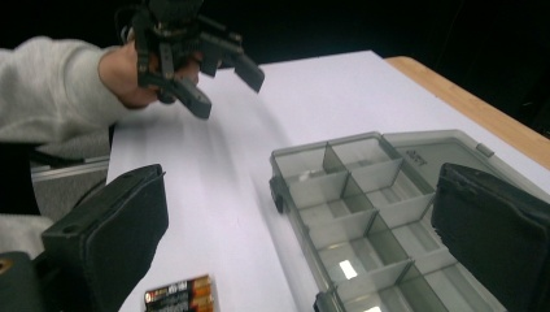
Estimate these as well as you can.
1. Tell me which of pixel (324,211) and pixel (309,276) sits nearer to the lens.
Pixel (309,276)
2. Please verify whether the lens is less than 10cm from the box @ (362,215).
No
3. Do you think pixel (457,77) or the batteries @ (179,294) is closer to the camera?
The batteries @ (179,294)
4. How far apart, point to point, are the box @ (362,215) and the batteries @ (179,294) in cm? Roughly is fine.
16cm
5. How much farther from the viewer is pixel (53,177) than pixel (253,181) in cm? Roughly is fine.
89cm
